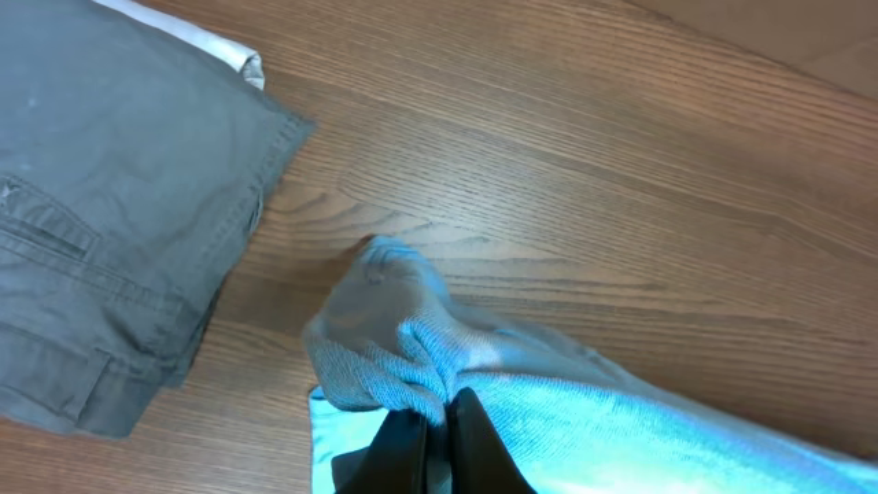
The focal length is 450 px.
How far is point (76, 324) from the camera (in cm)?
28.1
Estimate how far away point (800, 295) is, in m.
0.470
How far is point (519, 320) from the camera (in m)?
0.410
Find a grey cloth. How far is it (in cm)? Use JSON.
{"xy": [147, 144], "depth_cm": 28.9}
